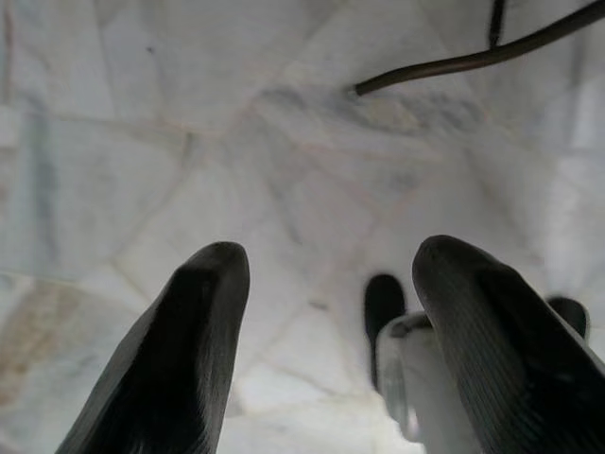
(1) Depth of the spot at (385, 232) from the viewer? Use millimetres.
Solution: It's roughly 661 millimetres from the lens.
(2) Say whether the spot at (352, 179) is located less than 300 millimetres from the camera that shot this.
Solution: no
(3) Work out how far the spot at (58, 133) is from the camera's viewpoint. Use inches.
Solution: Around 32.0 inches.
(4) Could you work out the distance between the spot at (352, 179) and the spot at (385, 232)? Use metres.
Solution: Looks like 0.108 metres.
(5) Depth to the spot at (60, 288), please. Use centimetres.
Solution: Roughly 75.1 centimetres.
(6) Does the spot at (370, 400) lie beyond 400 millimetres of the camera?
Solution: yes
